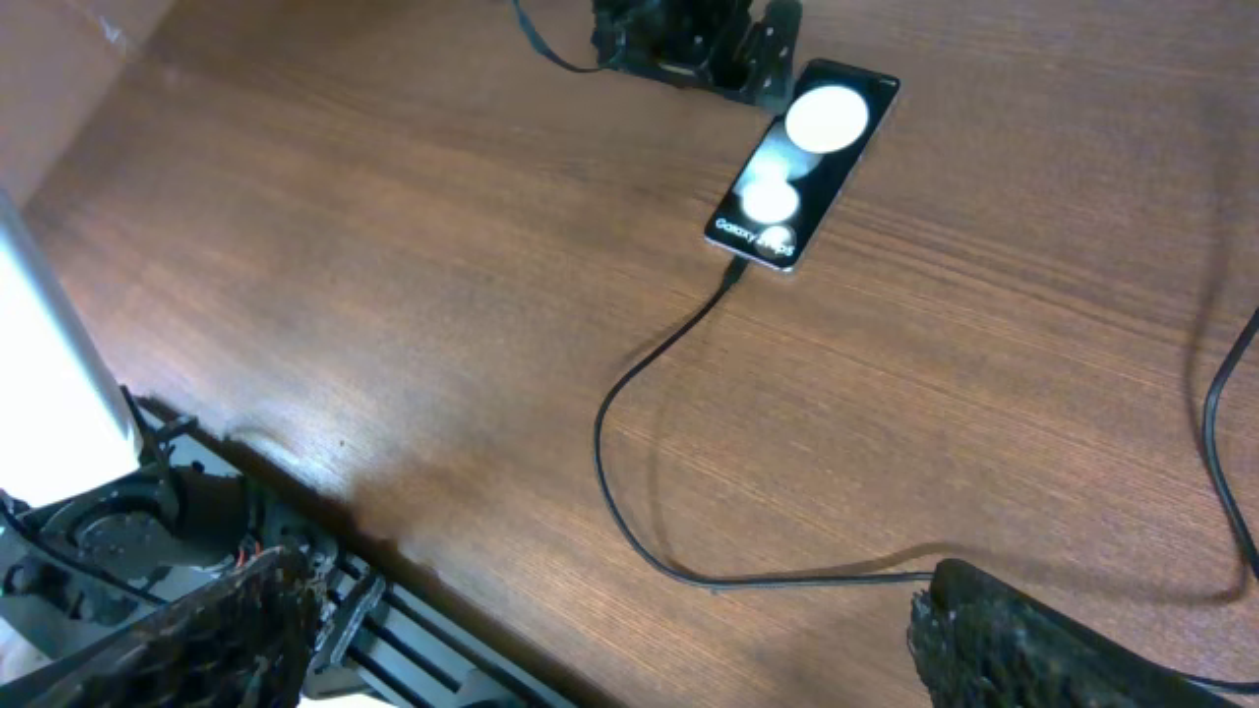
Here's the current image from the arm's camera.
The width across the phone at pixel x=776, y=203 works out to 7 centimetres.
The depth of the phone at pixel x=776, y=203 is 45 centimetres.
